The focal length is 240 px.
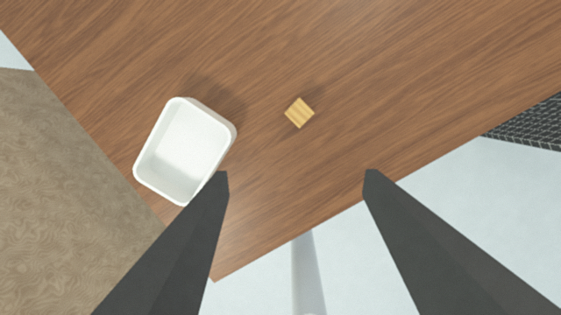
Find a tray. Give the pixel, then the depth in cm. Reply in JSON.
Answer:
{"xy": [183, 150], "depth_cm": 46.5}

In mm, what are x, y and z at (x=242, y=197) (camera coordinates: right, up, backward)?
(-79, -83, -489)

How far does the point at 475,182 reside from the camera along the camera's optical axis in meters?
1.367

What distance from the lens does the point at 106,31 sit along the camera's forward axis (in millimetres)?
420

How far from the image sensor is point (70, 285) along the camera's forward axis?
1.993 ft

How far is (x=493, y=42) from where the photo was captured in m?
0.403

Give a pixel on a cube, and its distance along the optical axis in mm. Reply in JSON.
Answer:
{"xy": [299, 112], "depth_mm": 406}

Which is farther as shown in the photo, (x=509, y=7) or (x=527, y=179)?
(x=527, y=179)

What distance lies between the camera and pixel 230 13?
1.331 ft

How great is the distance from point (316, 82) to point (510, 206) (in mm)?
1673

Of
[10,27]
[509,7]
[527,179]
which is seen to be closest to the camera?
[509,7]

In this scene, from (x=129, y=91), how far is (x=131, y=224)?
0.616 metres

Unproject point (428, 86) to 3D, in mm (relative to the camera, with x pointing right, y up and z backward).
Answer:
(266, 129, -424)

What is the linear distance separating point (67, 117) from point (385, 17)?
1.085m

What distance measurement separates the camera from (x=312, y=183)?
47.6 cm

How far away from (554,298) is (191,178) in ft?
7.905

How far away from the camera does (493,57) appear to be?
1.340 feet

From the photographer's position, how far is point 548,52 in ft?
1.324

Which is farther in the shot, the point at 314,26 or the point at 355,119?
the point at 355,119
